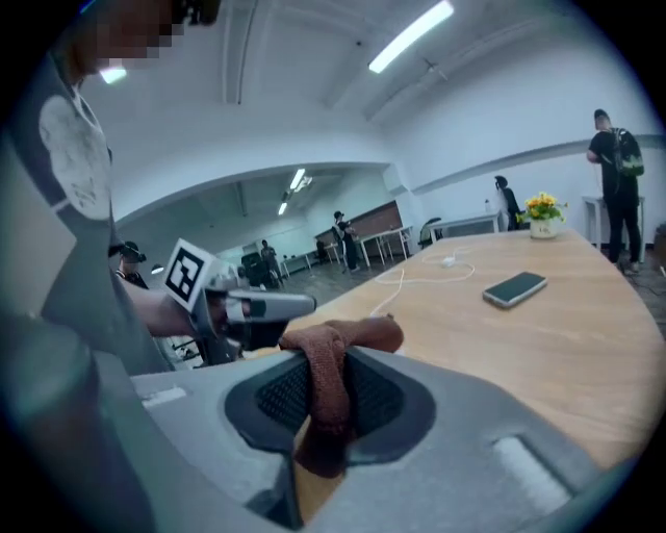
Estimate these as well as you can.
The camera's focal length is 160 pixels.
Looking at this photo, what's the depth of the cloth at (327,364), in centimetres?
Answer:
8.6cm.
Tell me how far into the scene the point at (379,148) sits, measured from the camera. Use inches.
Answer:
Close to 102.7in.
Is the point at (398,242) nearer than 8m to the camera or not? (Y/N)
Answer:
Y
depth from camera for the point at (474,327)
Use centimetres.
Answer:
I'd estimate 21.1cm.
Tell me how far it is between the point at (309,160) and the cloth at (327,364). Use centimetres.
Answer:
approx 254.6cm
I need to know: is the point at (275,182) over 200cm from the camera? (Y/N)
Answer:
Y
